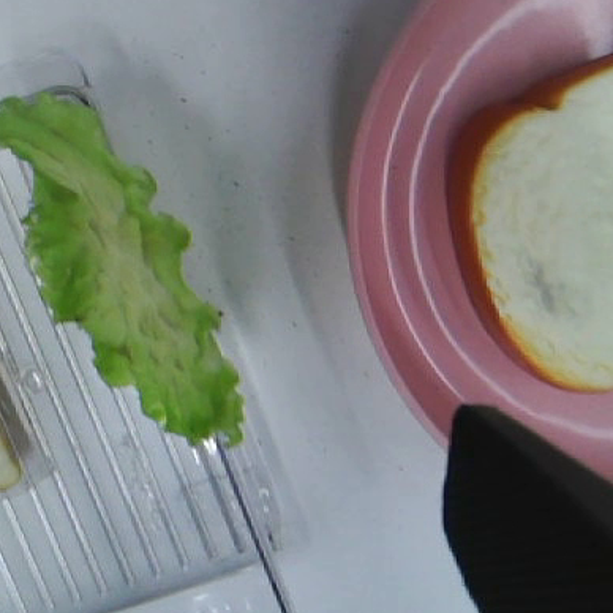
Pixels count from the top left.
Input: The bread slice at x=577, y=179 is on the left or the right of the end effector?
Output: right
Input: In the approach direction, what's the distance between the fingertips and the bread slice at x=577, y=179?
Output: approximately 12.7 cm
